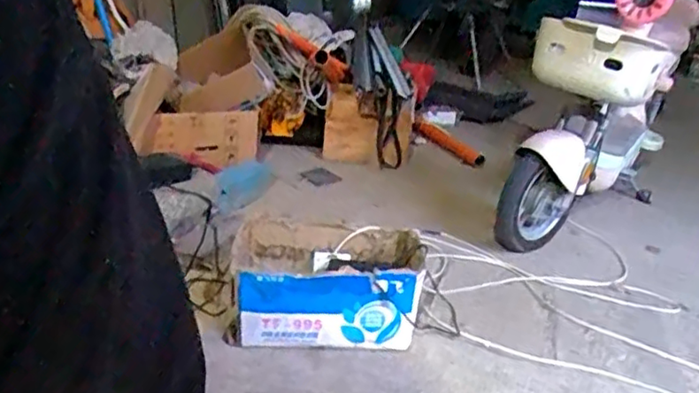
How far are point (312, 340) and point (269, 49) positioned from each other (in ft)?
4.529

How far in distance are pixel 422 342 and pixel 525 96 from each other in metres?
1.830

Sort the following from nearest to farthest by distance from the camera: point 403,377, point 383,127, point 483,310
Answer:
point 403,377, point 483,310, point 383,127

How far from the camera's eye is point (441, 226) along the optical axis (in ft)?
6.712

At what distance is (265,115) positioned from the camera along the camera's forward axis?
2489 mm

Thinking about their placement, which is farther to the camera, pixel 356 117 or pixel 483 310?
pixel 356 117

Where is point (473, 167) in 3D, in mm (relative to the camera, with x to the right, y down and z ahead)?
(490, -113, 2440)

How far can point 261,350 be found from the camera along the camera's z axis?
127.1 centimetres

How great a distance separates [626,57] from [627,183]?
759 mm

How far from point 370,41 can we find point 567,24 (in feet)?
4.260

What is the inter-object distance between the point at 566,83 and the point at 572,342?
66.5 centimetres

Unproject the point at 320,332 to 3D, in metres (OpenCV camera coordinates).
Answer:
(-0.058, 0.276, 1.255)

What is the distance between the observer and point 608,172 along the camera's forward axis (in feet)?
6.278

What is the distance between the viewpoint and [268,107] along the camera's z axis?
2.463m

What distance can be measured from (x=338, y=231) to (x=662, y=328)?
0.835 meters

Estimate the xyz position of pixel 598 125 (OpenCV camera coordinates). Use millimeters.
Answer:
(709, -203, 1762)

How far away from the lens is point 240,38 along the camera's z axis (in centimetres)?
225.8

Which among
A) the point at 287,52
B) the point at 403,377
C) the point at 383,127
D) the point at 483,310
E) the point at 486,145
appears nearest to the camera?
the point at 403,377

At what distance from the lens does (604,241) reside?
1.978m

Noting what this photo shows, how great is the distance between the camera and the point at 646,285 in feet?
6.107

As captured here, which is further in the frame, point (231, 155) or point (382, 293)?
point (231, 155)

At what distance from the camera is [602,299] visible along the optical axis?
5.244ft

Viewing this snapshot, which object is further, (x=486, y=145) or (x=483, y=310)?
(x=486, y=145)
